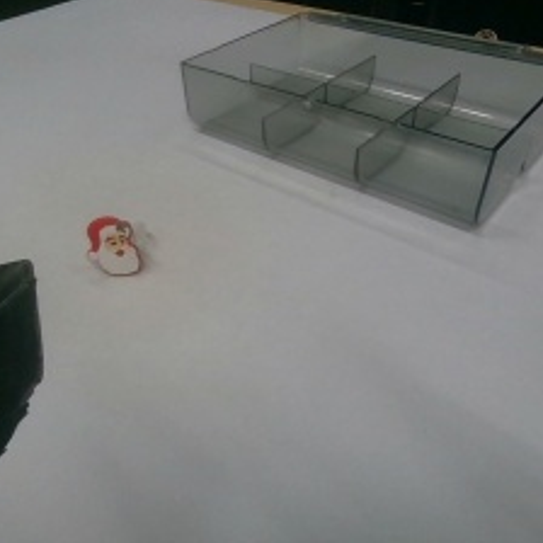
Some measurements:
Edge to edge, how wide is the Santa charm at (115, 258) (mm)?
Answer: 19 millimetres.
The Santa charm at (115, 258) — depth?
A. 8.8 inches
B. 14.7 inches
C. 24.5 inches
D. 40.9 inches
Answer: A
